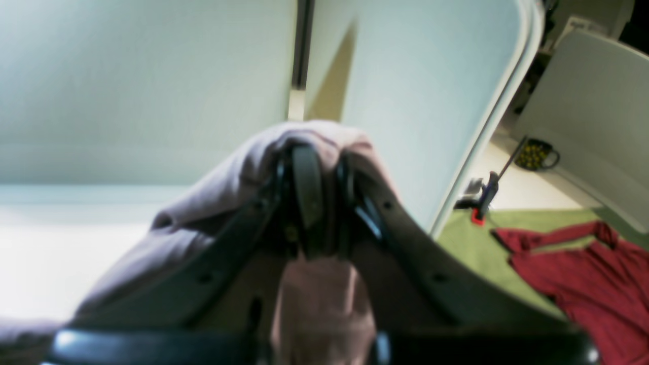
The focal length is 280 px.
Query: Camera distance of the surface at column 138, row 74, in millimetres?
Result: ~515 millimetres
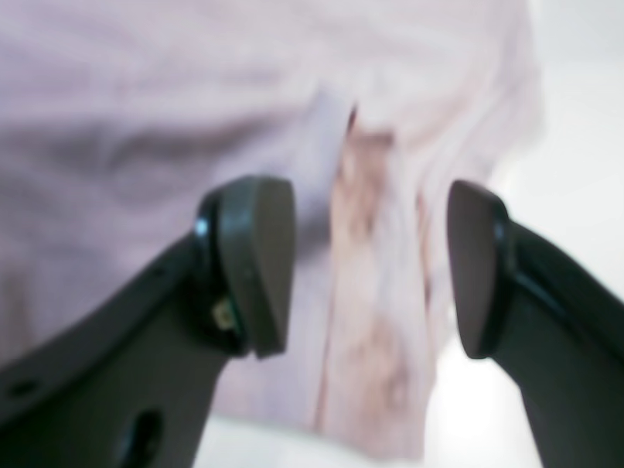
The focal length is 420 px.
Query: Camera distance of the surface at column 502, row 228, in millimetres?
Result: ~82 millimetres
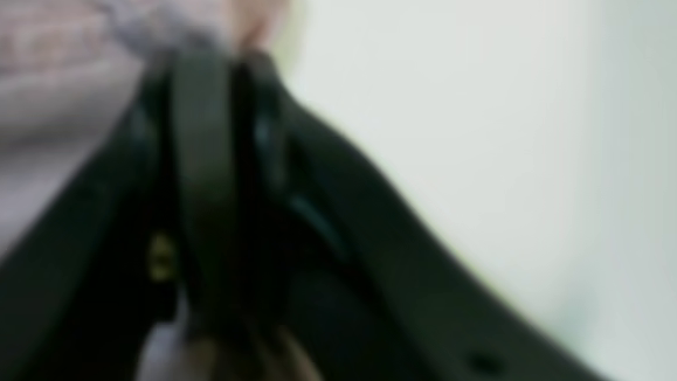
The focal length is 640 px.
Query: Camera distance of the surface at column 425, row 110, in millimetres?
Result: ~120 millimetres
